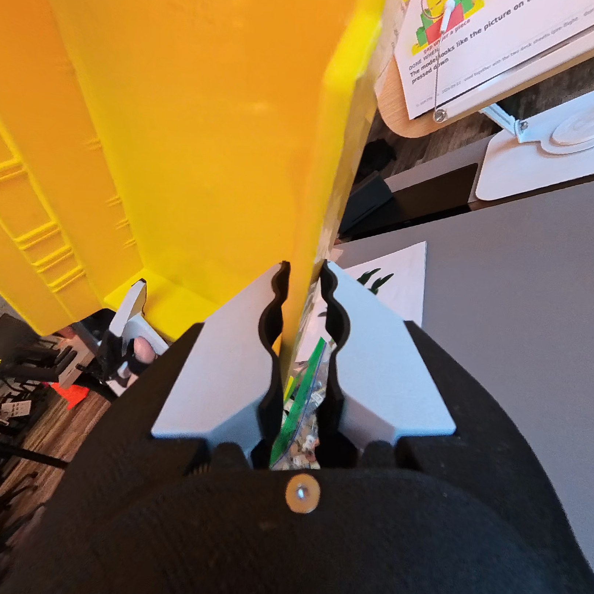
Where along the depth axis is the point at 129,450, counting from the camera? 63 millimeters.
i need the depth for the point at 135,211 244 millimeters.
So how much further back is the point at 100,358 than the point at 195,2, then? 162 millimeters.
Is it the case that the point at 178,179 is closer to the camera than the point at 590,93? Yes.
